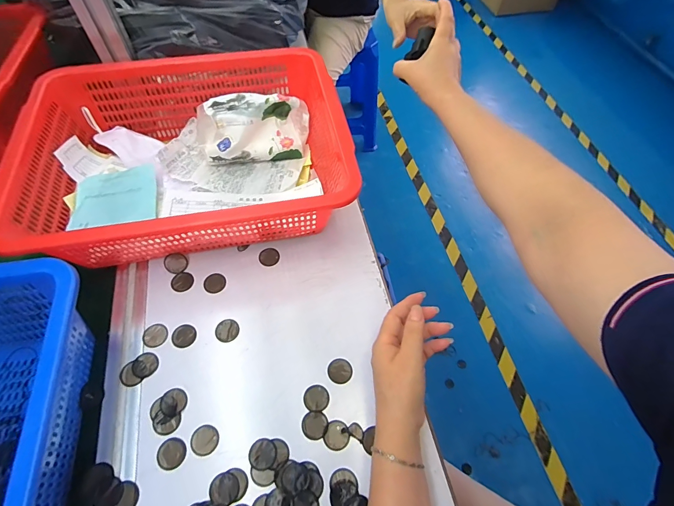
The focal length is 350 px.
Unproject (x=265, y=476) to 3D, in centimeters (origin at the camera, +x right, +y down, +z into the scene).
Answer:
(-7.0, 21.9, 34.3)

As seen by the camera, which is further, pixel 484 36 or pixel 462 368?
pixel 484 36

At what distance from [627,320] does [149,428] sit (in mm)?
420

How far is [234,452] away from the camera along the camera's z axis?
0.351 metres

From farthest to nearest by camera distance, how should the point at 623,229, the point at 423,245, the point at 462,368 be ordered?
the point at 423,245 → the point at 462,368 → the point at 623,229

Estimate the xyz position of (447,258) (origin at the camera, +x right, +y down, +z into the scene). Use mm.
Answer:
(414, 20, 1321)

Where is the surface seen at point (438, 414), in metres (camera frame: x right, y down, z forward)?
(0.294, 0.468, 1.020)

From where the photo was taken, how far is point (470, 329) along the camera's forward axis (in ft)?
3.757

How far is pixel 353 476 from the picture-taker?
0.347 meters

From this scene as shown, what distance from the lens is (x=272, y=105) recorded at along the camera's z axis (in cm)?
49.0

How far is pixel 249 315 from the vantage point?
1.403 feet

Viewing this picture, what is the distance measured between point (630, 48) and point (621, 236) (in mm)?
2502

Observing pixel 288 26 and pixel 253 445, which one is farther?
pixel 288 26

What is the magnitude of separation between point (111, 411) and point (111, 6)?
52.2 cm

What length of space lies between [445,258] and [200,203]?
1.044 metres

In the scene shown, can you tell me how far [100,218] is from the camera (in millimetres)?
438

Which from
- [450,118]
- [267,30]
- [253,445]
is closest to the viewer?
[253,445]

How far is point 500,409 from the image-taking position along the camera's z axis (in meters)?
1.044

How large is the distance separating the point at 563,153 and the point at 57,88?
1789 millimetres

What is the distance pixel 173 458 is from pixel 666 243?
1.768 meters

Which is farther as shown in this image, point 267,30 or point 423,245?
point 423,245

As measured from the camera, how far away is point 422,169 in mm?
1495

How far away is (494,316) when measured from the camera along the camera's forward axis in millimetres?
1185
